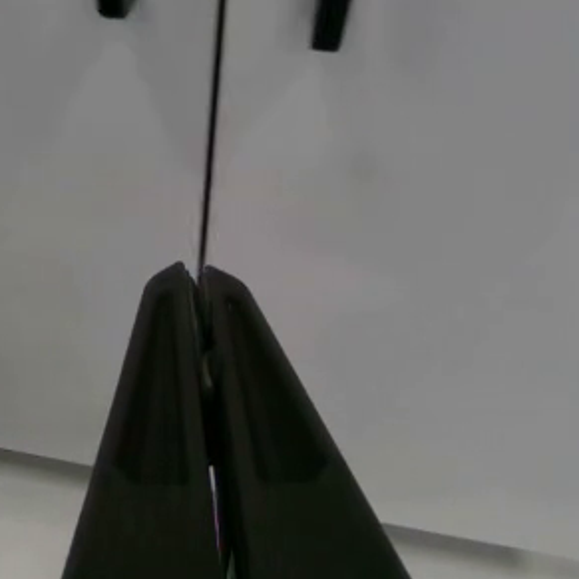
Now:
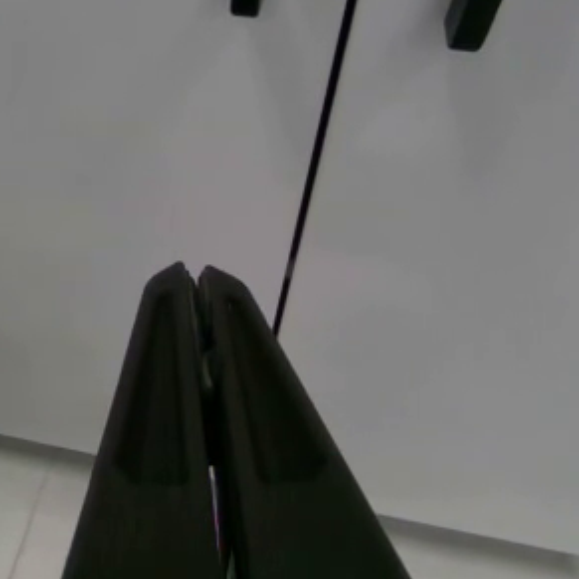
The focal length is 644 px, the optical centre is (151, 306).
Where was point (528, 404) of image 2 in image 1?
[451, 400]
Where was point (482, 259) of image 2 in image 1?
[384, 256]
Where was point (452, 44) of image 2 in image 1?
[314, 43]
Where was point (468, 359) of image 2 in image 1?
[387, 355]
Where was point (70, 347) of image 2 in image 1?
[4, 348]
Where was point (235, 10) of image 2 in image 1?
[104, 12]
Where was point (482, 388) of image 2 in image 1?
[405, 384]
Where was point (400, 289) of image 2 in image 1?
[311, 286]
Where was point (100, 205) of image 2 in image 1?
[11, 206]
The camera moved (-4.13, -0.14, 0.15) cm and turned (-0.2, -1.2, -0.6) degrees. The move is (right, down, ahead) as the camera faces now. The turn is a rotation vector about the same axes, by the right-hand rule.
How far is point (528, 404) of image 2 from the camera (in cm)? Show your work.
Same point in image 1: (451, 400)
Lens distortion: small
Without the rotation = (451, 400) rotated by (0.2, 1.2, 0.6) degrees = (466, 402)
Parallax in x = 466 - 528 = -62 px
Pixels from centre = 466 - 151 = 315 px
Depth = (focal length × move right - pixels from centre × move ahead) / parallax = (644 × (-4.13) - 315 × 0.15) / (-62) = (-2659.72 - 47.25) / (-62) = -2706.97 / (-62) = 43.7 cm
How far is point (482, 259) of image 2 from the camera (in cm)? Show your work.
Same point in image 1: (384, 256)
Lens distortion: small
Without the rotation = (384, 256) rotated by (0.2, 1.2, 0.6) degrees = (400, 256)
Parallax in x = 400 - 482 = -82 px
Pixels from centre = 400 - 151 = 249 px
Depth = (focal length × move right - pixels from centre × move ahead) / parallax = (644 × (-4.13) - 249 × 0.15) / (-82) = (-2659.72 - 37.35) / (-82) = -2697.07 / (-82) = 32.9 cm
